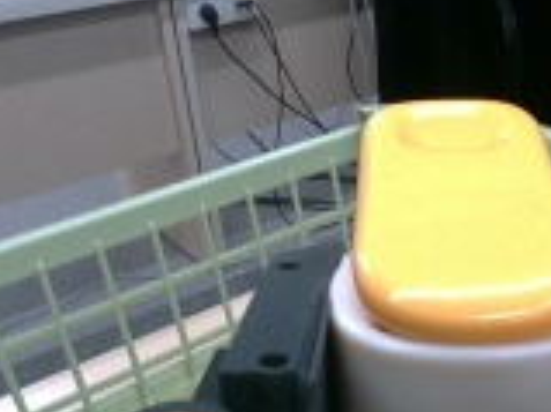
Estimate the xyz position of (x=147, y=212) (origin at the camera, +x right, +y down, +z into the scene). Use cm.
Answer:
(-6.6, 0.4, 41.6)

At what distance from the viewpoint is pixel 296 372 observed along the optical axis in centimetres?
7.3

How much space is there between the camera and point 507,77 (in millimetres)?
1522

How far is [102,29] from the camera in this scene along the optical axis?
1687 mm

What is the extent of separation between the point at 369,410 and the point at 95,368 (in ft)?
1.549

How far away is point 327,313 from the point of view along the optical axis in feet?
0.289

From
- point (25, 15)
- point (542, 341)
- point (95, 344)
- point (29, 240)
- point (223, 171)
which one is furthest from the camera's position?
point (95, 344)

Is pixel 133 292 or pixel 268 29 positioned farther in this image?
pixel 268 29

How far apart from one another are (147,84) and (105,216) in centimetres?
141.0

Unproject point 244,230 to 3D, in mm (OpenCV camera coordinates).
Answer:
(-77, 69, 2121)

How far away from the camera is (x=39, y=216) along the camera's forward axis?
84.09 inches

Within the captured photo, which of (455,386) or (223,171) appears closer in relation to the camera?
(455,386)

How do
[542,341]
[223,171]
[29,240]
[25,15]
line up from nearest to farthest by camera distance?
[542,341]
[29,240]
[223,171]
[25,15]

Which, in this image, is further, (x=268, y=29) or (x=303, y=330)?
(x=268, y=29)

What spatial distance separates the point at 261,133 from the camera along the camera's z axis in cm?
196.3

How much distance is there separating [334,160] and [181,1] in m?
1.327

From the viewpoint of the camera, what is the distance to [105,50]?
1704mm

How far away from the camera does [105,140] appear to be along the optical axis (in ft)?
5.815

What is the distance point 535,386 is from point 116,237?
1.155ft

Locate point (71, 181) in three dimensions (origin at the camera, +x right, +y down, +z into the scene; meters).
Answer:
(-0.443, -0.051, 1.771)

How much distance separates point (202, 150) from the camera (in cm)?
186.9

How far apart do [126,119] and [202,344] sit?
1370mm

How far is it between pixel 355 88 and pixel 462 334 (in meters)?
1.977
